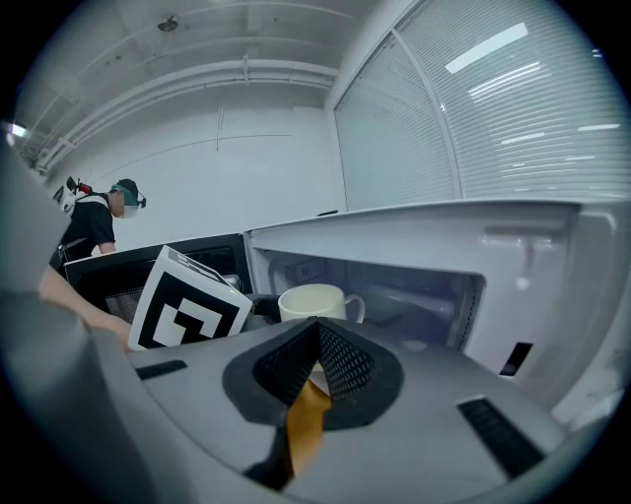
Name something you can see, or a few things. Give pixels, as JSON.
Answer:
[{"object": "handle", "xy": [355, 308]}]

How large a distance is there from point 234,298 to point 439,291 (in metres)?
0.376

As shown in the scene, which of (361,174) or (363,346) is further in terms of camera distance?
(361,174)

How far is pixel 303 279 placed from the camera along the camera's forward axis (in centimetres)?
37.4

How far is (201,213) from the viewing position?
4.594 feet

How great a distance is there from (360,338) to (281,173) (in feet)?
6.157

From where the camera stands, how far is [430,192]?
0.709m

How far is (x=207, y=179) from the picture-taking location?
1.388 meters

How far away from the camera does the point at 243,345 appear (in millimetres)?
62

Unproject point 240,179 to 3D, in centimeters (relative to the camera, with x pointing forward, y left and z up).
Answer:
(150.7, 88.4, 78.7)

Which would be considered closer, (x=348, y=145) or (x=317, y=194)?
(x=348, y=145)

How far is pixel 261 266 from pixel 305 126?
2.172 m

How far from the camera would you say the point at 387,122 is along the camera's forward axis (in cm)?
84.2

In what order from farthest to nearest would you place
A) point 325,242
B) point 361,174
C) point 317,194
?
point 317,194, point 361,174, point 325,242

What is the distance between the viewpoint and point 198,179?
135.3cm

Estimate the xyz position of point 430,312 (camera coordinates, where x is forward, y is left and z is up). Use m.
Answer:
(0.270, -0.252, -0.144)

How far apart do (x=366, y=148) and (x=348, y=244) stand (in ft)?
4.712

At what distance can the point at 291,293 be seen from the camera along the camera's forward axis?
8.02 inches
